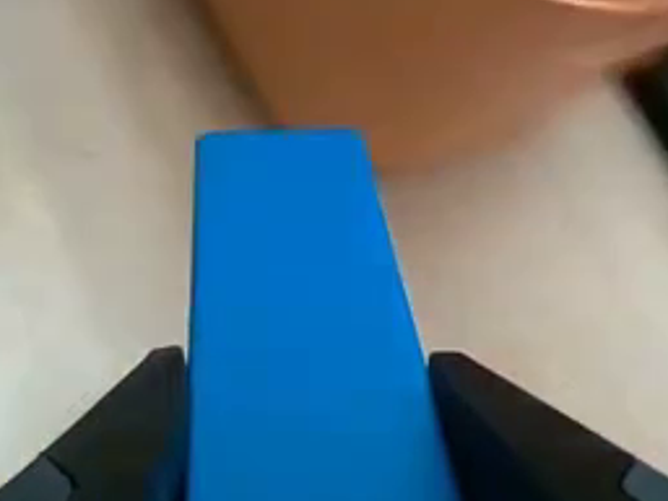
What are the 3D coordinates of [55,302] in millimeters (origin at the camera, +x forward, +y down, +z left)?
(242, 15, 82)

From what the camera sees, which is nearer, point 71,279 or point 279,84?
point 71,279

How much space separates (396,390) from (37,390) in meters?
0.16

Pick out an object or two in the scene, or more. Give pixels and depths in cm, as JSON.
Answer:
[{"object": "long blue block", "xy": [310, 377], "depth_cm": 10.0}]

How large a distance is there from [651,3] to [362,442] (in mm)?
163

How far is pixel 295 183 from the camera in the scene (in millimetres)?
134

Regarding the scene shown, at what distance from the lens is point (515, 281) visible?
31.3 cm

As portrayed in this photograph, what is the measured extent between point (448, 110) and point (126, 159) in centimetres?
10.3

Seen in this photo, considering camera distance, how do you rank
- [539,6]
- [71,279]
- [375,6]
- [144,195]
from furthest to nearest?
[144,195]
[71,279]
[375,6]
[539,6]

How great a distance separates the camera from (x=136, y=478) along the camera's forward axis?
70mm

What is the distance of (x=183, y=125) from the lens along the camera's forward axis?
28.2 cm

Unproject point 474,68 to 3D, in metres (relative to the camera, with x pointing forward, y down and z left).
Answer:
(0.227, -0.048, -0.036)

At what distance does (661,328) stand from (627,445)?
5.2 cm

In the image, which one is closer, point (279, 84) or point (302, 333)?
point (302, 333)

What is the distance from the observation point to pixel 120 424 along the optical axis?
0.08 meters

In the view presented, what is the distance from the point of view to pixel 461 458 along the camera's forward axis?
0.09 meters

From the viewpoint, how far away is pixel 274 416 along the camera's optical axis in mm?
94

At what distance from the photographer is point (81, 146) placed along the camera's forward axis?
264mm
